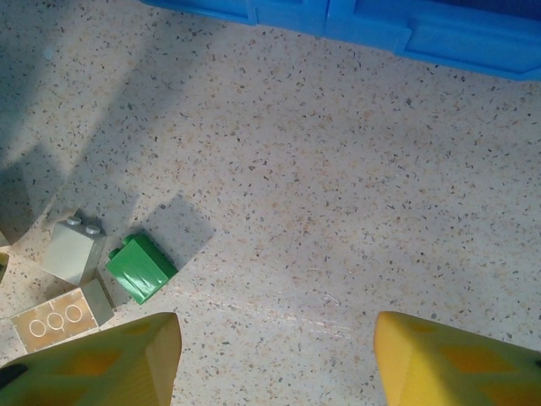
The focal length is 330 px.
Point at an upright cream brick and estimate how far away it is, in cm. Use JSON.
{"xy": [74, 249], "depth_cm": 23.4}
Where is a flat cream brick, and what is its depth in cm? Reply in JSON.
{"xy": [63, 317], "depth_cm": 23.5}
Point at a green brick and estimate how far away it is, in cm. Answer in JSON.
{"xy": [141, 267], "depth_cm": 23.0}
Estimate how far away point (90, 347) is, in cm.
7.1
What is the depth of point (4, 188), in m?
0.252
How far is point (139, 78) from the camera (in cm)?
23.0
